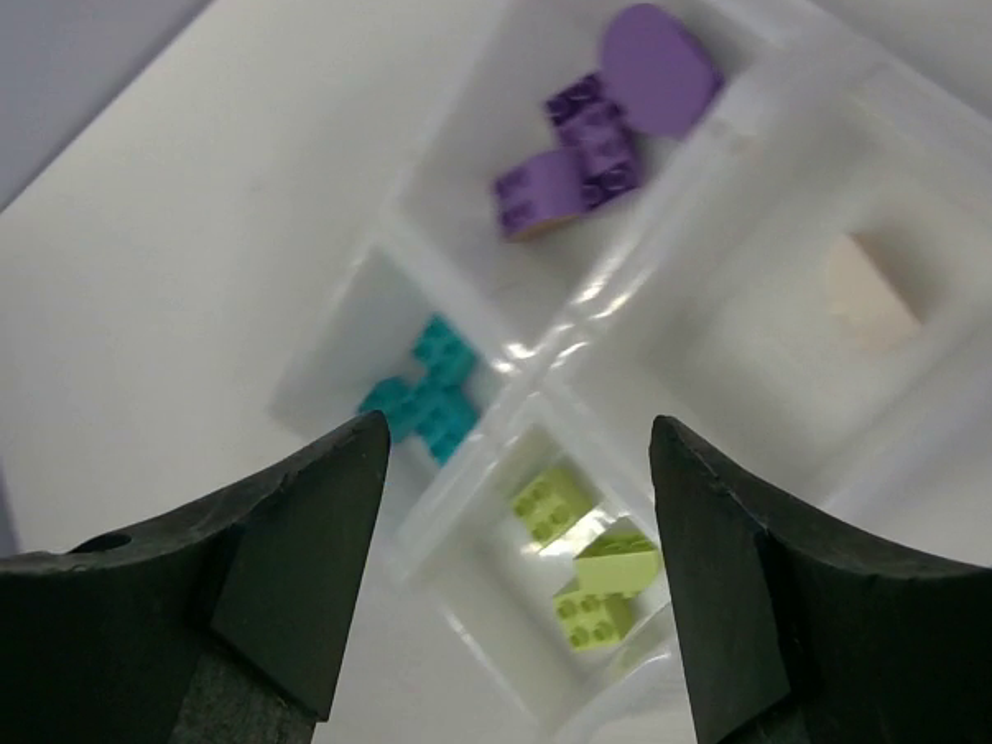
Q1. In the frame, are the jaws right or left of the purple brick @ (x=586, y=119)?
A: right
B: left
A1. B: left

Q2. In the picture, does the lime green brick @ (x=619, y=563) sit to the left or to the right of the jaws of the gripper?
A: right
B: left
A2. A: right

Q3. Hey, the gripper's getting a bit close to the lime green lego @ (x=553, y=502) — which way should it scoot sideways to back off?
A: right
B: left
A3. B: left

Q4. Which direction in the image, down or up, should the purple brick @ (x=586, y=119) be moved toward the lime green lego @ (x=553, y=502)?
A: down
B: up
A4. A: down

